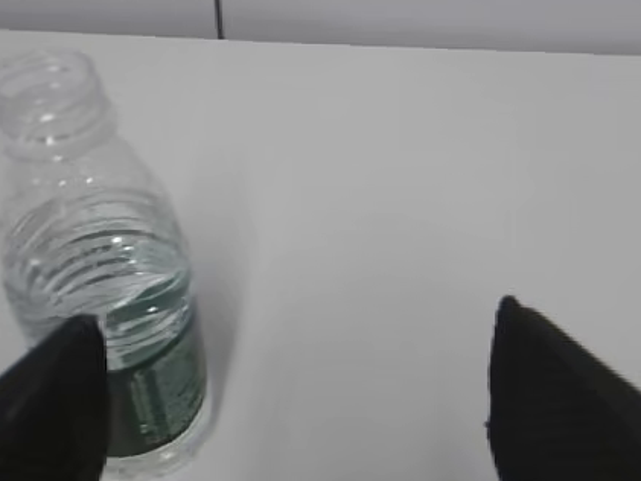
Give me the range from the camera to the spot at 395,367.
~344 mm

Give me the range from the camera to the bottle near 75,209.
~221 mm

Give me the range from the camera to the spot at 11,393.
~91 mm

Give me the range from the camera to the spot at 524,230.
~408 mm

